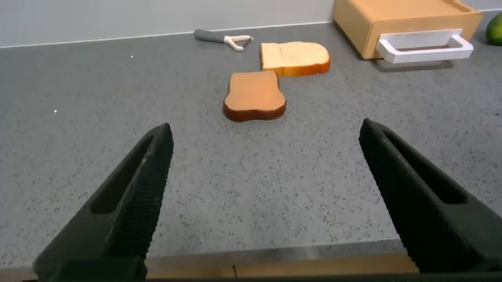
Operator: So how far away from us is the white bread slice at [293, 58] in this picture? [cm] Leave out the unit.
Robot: 48.3
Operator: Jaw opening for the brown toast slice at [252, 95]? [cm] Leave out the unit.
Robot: 9.2
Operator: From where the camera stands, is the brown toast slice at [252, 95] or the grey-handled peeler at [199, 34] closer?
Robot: brown toast slice
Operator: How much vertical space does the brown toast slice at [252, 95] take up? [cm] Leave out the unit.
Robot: 2.3
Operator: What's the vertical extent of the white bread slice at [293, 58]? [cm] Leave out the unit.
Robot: 2.0
